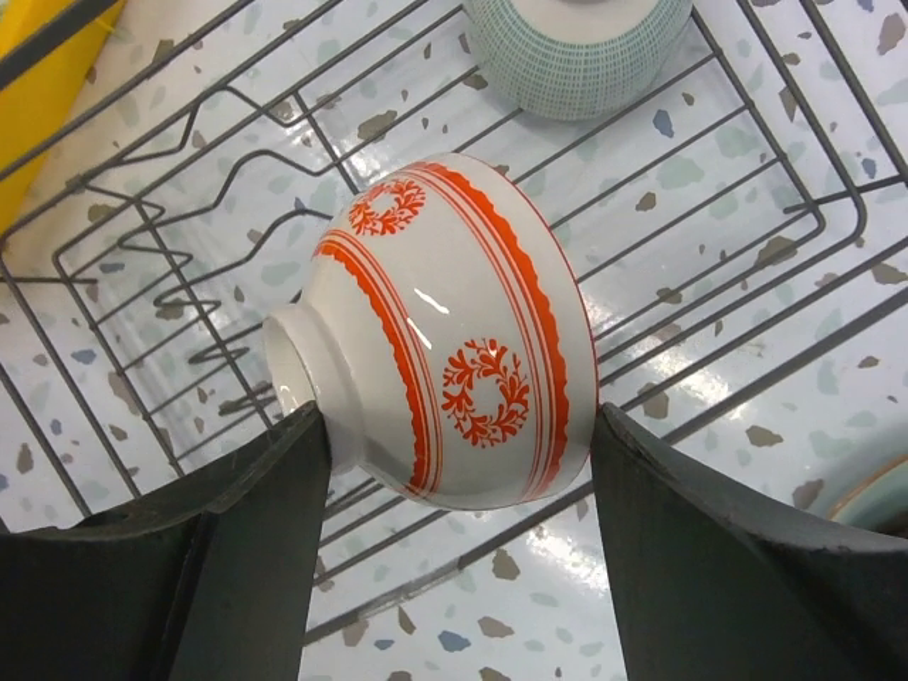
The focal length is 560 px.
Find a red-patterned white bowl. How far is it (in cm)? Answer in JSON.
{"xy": [436, 341], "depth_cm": 12.9}
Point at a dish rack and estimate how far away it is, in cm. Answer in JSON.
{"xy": [266, 170], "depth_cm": 32.1}
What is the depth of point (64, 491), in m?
0.345
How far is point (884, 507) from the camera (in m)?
0.282
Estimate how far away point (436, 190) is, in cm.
14.0
